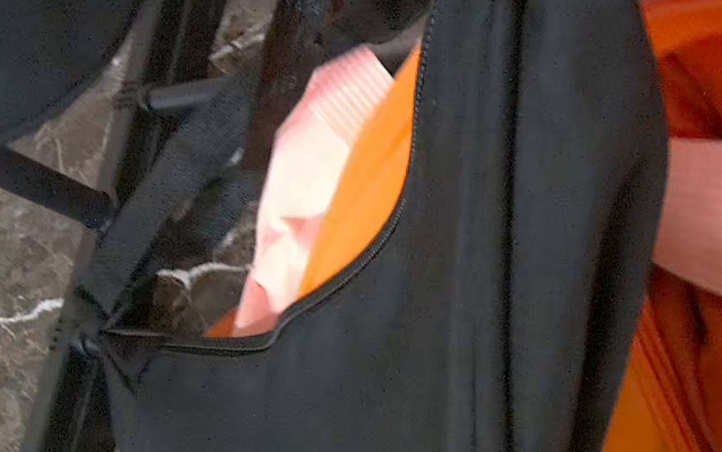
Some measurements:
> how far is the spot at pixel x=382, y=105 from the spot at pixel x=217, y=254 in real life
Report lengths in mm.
It's about 197 millimetres.
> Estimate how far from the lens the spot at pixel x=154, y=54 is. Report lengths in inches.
18.1 inches or so.
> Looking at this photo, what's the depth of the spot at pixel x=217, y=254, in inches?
It's 16.4 inches away.
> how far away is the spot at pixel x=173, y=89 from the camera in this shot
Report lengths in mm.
The depth is 439 millimetres.
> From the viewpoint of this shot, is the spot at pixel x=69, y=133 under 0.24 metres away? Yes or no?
no
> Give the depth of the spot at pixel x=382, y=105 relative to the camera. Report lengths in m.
Somewhere near 0.260 metres.
